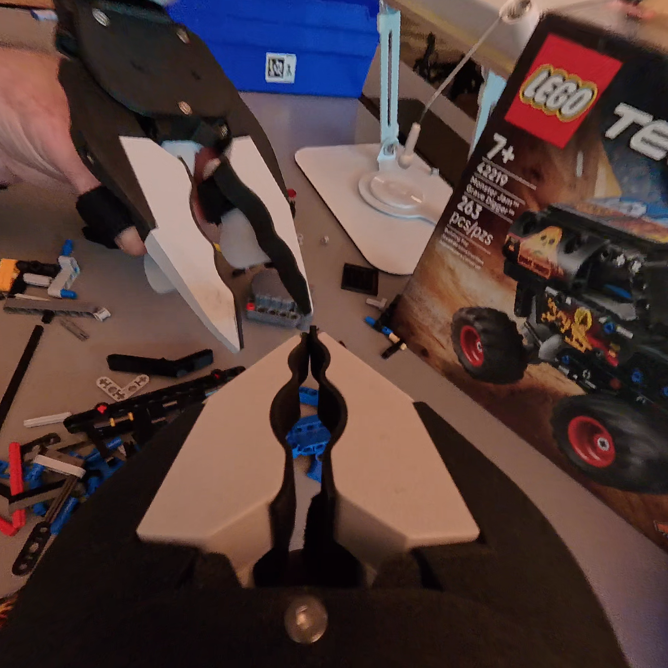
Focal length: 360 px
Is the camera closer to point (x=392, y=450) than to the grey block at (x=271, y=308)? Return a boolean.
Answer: True
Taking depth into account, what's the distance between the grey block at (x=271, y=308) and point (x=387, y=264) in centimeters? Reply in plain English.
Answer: Roughly 13.2 centimeters.
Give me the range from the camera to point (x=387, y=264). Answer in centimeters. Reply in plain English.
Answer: Somewhere near 34.6 centimeters.
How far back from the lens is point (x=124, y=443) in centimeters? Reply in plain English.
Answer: Roughly 18.8 centimeters from the viewpoint.
